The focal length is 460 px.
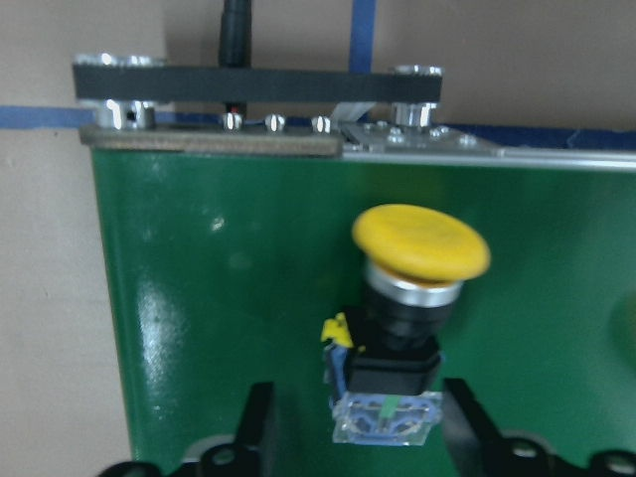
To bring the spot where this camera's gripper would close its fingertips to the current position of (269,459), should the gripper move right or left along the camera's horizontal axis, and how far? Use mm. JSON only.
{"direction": "left", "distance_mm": 27}

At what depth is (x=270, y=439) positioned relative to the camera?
0.437ft

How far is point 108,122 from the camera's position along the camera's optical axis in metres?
0.15

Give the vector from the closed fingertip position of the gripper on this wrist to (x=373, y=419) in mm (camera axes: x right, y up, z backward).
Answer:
(7, -8, -8)

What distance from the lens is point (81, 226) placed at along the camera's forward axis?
0.735ft

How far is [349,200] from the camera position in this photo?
156mm

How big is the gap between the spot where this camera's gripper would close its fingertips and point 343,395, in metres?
0.006

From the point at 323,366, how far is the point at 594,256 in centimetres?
10.9

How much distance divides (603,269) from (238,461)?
0.15m

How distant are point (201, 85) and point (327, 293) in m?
0.08

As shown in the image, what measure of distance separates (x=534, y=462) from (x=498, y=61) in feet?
0.56

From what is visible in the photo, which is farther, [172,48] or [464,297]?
[172,48]

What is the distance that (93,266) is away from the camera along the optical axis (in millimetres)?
232

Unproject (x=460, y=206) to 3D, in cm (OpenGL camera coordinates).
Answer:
(4.9, 1.2, -16.0)

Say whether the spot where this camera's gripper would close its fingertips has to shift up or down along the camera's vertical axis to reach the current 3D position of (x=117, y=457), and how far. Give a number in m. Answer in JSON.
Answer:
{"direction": "down", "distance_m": 0.074}

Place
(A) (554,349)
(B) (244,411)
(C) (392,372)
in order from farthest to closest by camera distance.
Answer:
1. (A) (554,349)
2. (C) (392,372)
3. (B) (244,411)

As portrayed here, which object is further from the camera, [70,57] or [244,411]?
[70,57]

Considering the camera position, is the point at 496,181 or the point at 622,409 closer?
the point at 496,181

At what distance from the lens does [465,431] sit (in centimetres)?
13.0

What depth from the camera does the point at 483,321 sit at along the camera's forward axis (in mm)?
176

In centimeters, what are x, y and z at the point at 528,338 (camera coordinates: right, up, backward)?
(8.1, -3.8, -18.1)

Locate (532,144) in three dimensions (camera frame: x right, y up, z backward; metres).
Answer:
(0.104, 0.047, -0.226)

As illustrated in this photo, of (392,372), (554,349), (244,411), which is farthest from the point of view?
(554,349)

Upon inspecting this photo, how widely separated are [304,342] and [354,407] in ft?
0.10

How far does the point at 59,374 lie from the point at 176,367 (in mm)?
124

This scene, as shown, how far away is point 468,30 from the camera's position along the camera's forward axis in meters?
0.20

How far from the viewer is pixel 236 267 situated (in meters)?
0.16
